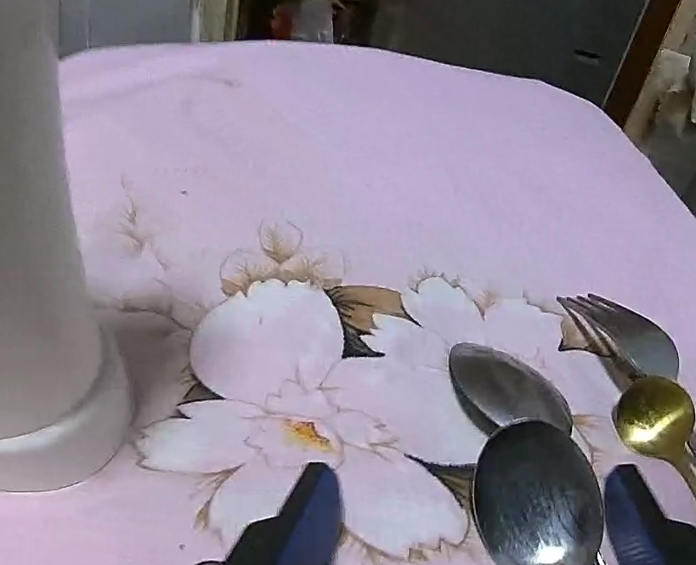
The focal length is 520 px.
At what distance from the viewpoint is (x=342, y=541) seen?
124 mm

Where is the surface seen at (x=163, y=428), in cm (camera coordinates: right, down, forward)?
(-5.8, 4.2, 15.0)

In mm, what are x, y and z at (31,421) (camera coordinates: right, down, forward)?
(-87, 33, 119)

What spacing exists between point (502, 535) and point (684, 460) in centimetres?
8.3

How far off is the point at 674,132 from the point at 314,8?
118.3cm

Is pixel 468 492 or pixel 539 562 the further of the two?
pixel 468 492

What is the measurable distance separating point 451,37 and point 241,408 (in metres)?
1.054

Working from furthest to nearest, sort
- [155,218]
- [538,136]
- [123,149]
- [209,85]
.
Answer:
[538,136] → [209,85] → [123,149] → [155,218]

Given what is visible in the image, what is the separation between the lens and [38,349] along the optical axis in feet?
0.365

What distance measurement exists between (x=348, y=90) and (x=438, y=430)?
0.243 meters

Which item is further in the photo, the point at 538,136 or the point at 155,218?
the point at 538,136

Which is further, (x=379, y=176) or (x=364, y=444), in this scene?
(x=379, y=176)

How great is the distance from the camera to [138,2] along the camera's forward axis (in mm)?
600

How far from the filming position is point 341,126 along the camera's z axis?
289mm

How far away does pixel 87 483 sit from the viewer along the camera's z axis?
134mm

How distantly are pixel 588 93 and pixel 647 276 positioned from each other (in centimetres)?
108.7

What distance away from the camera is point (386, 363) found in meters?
0.172

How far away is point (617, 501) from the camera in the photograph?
0.094m

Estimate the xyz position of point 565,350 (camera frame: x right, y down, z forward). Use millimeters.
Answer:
(83, 26, 188)

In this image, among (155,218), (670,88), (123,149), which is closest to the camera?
(155,218)

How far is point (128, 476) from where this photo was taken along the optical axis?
13.7 cm

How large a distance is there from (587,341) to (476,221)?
80mm

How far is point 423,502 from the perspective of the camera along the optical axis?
0.134 m
